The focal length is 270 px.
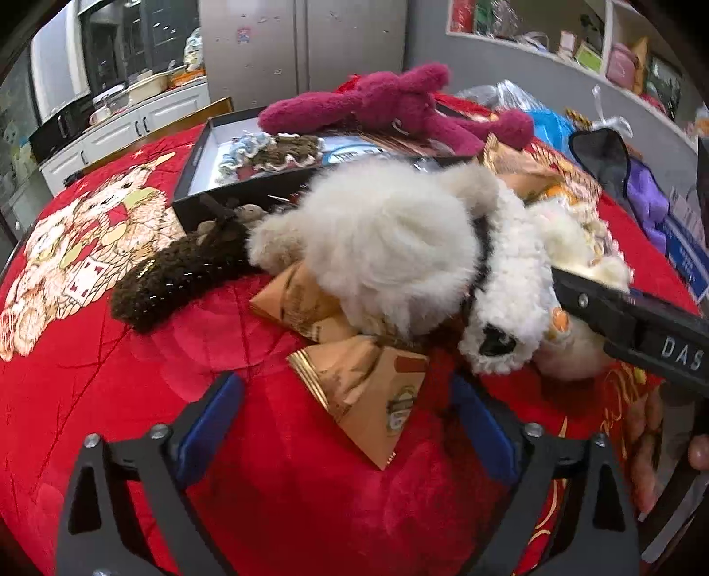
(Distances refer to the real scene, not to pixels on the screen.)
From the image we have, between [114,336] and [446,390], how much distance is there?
183mm

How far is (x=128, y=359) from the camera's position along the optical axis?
0.111m

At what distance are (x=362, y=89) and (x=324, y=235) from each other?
0.782 ft

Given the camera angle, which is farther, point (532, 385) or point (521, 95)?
point (521, 95)

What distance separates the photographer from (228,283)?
0.141 m

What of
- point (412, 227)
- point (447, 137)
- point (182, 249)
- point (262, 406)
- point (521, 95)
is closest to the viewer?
point (412, 227)

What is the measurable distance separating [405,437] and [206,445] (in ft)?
0.240

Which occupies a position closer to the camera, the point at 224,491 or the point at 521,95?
the point at 224,491

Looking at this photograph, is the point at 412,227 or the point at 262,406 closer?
the point at 412,227

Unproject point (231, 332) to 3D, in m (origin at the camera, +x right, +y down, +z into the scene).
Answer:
(-0.056, 0.017, 0.124)

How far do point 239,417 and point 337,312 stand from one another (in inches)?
2.38

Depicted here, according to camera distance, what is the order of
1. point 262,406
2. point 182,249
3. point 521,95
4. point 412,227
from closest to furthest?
point 412,227, point 262,406, point 182,249, point 521,95

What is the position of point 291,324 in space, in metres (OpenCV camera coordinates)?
(-0.023, 0.011, 0.109)

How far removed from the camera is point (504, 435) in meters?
0.064

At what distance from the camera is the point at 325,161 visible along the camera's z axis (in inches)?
8.66

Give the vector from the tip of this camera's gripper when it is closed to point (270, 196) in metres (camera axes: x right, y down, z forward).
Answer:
(-0.045, -0.094, 0.019)

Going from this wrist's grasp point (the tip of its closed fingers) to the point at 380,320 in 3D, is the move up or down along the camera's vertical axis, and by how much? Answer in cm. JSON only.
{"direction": "up", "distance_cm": 2.8}

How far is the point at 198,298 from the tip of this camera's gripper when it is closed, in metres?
0.089

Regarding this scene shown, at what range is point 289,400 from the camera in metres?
0.105

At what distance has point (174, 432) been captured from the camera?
64mm

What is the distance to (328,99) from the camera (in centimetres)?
22.5

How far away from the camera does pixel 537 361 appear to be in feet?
0.347

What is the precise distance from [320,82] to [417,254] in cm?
125.4

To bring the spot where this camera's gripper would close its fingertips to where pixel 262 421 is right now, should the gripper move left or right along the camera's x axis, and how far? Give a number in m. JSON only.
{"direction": "left", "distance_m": 0.034}

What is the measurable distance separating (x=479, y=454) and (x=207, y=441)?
9.2cm

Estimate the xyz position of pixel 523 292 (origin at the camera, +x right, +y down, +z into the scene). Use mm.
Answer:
(57, -1, 75)

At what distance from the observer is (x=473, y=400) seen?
0.087 meters
